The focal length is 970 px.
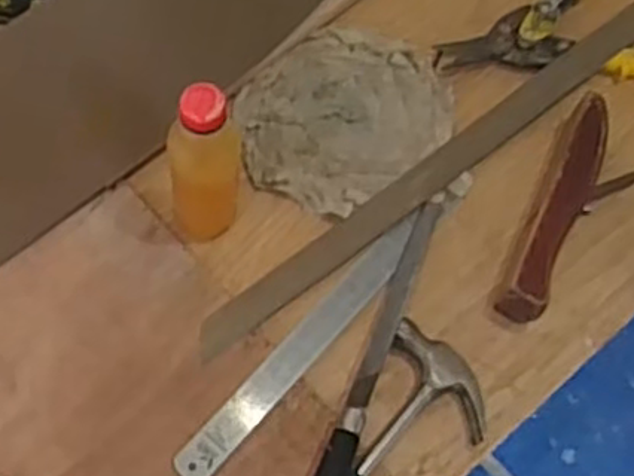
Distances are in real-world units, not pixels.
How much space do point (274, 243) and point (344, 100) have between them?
0.138m

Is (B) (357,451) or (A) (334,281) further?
(A) (334,281)

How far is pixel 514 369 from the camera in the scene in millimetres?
750

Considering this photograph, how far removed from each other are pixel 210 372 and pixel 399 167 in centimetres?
23.0

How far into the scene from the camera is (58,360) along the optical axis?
698 millimetres

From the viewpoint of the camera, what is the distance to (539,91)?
0.838m

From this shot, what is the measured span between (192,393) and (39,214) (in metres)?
0.181

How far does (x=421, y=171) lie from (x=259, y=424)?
247mm

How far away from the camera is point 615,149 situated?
825 mm

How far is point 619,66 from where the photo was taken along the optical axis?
33.44 inches

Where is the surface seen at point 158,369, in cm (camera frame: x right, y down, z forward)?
(-11.7, 9.7, 70.7)

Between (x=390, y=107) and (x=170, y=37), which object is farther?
(x=390, y=107)

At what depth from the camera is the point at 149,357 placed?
709 millimetres

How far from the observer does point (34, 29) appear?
26.48 inches

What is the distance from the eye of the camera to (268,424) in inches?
27.56

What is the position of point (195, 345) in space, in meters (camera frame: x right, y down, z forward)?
(-0.091, 0.081, 0.720)

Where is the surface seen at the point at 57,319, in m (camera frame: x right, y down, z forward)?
(-0.194, 0.061, 0.711)

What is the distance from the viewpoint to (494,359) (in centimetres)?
75.2

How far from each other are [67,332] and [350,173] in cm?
25.7

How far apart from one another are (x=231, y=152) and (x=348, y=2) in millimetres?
250
